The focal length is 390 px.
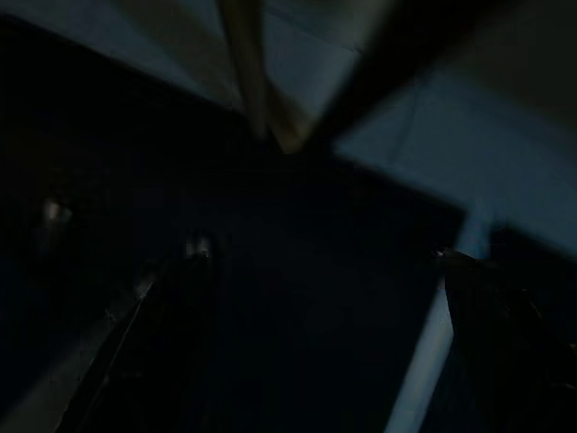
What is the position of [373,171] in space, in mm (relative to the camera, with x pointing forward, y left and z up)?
(681, -150, 80)

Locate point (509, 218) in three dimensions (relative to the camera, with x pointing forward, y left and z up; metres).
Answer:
(0.708, -0.412, -0.003)

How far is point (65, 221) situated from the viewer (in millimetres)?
625

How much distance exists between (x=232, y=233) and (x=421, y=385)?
0.430 metres

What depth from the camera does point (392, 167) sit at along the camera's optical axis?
68.5cm

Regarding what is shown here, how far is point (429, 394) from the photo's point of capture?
685 millimetres

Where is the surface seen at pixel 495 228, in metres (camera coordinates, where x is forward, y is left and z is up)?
(0.701, -0.381, -0.022)

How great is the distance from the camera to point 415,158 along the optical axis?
690mm

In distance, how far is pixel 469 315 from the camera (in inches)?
3.71

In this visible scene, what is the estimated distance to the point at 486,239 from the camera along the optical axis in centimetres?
69.6

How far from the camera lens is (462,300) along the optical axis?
0.099 meters

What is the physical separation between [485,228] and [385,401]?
35.7 cm

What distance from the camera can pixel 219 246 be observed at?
65.4cm

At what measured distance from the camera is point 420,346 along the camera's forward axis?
2.240 feet

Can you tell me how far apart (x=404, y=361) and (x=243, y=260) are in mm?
336

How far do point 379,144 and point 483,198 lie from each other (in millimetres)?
220

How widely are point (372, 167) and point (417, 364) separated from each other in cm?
35.9

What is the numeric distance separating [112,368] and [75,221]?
0.643 metres
